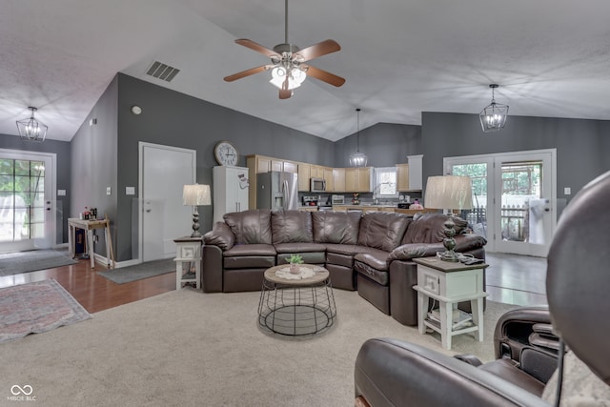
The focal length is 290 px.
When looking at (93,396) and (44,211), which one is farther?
(44,211)

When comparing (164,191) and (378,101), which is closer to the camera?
(164,191)

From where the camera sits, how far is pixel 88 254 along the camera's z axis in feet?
17.2

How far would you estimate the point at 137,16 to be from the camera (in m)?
3.43

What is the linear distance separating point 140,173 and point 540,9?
17.1 ft

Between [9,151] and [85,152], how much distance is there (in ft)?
5.12

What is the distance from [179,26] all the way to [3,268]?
4562 millimetres

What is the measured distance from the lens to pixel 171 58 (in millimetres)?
4312

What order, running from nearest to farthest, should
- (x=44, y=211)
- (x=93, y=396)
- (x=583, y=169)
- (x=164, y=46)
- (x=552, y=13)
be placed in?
(x=93, y=396) < (x=552, y=13) < (x=164, y=46) < (x=583, y=169) < (x=44, y=211)

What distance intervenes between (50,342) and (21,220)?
5436mm

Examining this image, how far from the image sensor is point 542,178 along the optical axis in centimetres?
514

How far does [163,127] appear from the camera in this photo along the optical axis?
495 centimetres

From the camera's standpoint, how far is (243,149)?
6355 millimetres

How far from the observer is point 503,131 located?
545 cm

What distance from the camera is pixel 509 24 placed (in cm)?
251

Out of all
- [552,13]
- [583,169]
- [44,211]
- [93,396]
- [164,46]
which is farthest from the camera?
[44,211]

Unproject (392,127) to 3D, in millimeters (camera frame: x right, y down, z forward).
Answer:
(2439, -2133, 7988)

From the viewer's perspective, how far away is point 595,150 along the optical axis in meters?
4.79

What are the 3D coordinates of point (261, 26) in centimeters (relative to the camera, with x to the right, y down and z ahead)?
(-56, -230, 371)

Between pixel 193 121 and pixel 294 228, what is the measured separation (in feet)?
10.0

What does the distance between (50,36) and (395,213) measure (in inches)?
183

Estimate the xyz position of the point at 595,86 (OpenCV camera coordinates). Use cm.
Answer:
(343, -139, 338)

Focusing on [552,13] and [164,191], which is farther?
[164,191]
